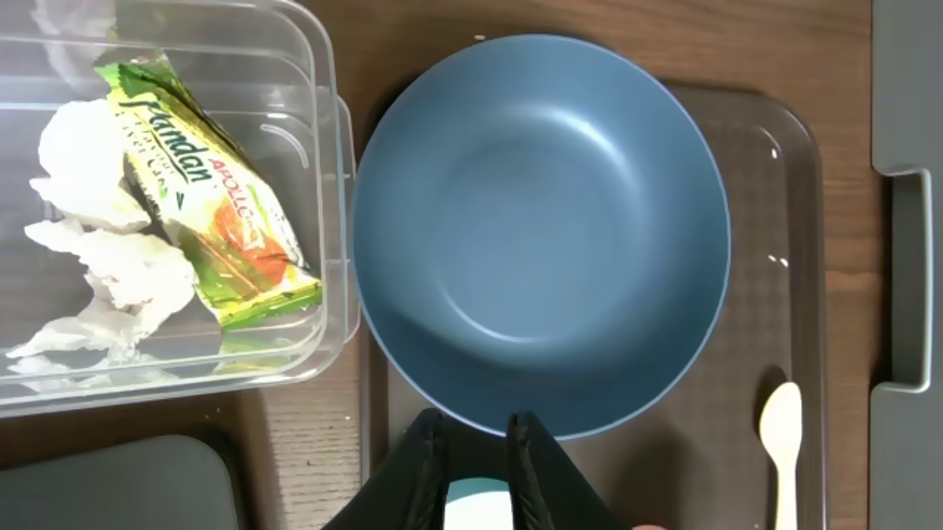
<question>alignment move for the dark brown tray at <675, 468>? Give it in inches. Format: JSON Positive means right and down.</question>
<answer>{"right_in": 5.1, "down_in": 7.0}</answer>
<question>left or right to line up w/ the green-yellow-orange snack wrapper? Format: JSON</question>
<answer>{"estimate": "left"}</answer>
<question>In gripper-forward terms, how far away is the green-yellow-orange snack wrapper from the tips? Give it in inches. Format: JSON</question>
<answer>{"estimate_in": 5.9}</answer>
